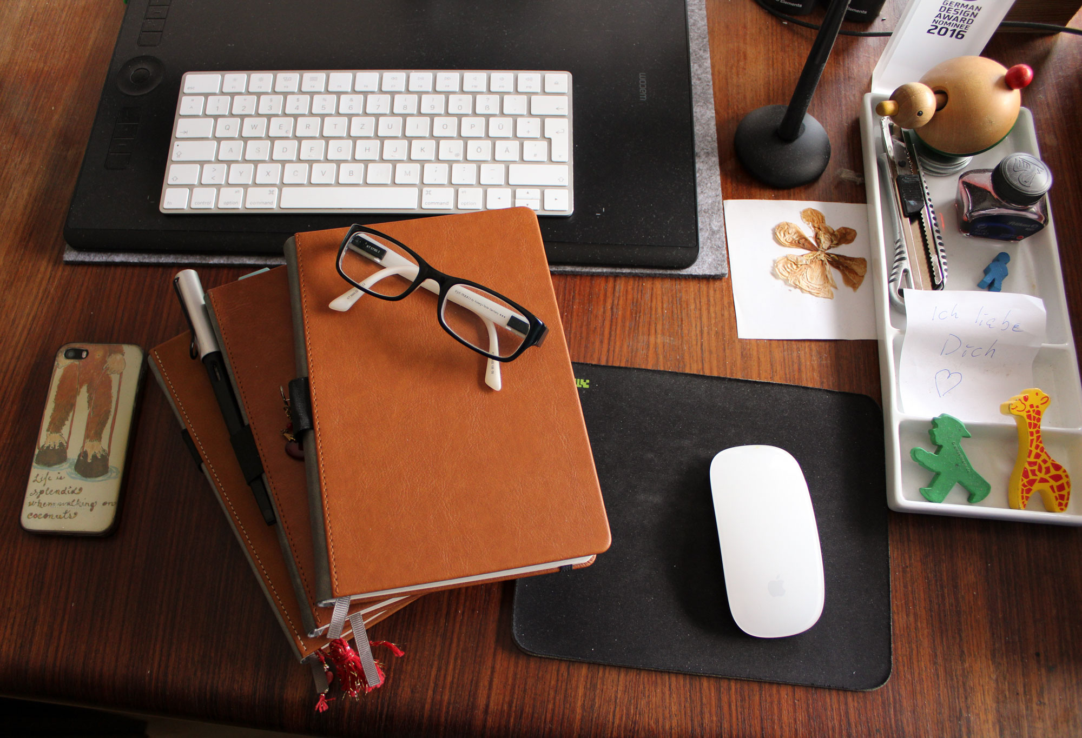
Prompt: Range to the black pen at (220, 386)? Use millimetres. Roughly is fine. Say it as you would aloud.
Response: Four hundred twenty-three millimetres

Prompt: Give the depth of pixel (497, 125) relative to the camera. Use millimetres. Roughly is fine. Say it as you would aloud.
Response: Five hundred one millimetres

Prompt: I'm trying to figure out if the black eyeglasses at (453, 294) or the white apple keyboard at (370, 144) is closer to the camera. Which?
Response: The black eyeglasses

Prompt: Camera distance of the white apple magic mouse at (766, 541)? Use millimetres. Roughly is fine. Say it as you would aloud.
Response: Four hundred twelve millimetres

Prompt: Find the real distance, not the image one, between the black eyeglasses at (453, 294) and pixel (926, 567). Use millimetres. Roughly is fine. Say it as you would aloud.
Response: Three hundred twenty-one millimetres

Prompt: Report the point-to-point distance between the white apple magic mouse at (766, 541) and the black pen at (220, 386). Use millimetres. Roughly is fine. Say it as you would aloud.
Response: Three hundred twenty-six millimetres

